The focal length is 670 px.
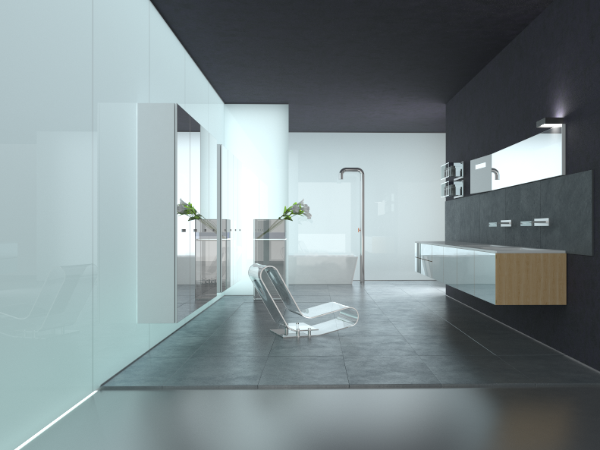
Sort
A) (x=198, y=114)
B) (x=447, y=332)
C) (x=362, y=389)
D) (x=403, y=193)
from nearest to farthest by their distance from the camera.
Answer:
(x=362, y=389) → (x=447, y=332) → (x=198, y=114) → (x=403, y=193)

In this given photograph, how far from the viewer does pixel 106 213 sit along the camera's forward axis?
5856 millimetres

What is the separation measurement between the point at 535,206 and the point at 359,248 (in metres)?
9.47

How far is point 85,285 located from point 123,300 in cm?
106

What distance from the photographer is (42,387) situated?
4.50 m

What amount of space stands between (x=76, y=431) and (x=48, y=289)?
95cm

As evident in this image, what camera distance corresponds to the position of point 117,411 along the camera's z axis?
494cm

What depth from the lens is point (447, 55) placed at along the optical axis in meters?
9.51

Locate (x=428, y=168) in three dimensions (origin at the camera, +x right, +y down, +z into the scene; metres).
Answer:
(3.30, -1.46, 17.06)

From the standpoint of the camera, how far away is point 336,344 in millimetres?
7612

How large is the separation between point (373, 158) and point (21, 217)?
13.5 m

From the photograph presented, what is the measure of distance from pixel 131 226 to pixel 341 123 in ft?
32.0

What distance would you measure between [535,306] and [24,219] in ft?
18.9

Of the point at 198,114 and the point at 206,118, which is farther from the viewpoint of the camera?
the point at 206,118

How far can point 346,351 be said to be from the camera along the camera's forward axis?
714cm

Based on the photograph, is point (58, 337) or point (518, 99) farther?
point (518, 99)

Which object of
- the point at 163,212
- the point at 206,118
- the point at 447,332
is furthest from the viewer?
the point at 206,118

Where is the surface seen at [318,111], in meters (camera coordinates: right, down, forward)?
(0.40, -2.39, 14.15)

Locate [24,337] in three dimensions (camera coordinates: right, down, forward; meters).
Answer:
(-1.69, 0.69, 4.23)

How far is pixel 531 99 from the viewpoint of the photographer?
26.1 feet

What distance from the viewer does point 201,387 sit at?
5.66m

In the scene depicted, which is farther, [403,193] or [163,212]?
[403,193]

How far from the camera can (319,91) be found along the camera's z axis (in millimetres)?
12126
